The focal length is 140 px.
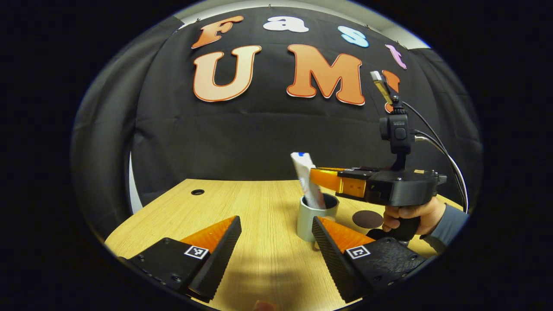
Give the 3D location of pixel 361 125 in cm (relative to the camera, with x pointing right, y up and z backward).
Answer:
(44.7, 19.4, -59.5)

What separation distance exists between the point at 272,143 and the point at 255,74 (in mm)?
356

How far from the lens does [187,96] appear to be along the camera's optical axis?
1.607 ft

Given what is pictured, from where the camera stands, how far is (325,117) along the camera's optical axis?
1.873 feet

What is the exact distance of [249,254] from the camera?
0.703 feet

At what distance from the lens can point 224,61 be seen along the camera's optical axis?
449 mm

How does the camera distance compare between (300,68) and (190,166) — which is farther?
(190,166)

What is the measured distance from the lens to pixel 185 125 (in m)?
0.534

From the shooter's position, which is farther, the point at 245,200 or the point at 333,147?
the point at 333,147

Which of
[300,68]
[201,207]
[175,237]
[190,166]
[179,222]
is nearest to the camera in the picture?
[175,237]

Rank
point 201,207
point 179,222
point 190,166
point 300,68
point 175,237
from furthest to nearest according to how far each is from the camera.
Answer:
point 190,166, point 300,68, point 201,207, point 179,222, point 175,237

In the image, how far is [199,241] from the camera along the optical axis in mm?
79

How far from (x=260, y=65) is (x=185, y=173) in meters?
0.692

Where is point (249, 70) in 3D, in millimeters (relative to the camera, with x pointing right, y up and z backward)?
(-108, 429, -475)

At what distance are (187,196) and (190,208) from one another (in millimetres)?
108

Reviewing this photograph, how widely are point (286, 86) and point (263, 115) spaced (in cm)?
18.0

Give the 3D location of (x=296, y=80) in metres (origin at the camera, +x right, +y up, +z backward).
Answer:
(0.094, 0.381, -0.503)

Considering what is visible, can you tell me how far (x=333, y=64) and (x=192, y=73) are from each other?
0.678m

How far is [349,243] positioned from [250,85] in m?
0.620

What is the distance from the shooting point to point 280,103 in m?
0.539

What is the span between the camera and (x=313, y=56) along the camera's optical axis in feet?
1.511

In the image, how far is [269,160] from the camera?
62.3 cm

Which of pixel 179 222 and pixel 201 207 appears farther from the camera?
pixel 201 207
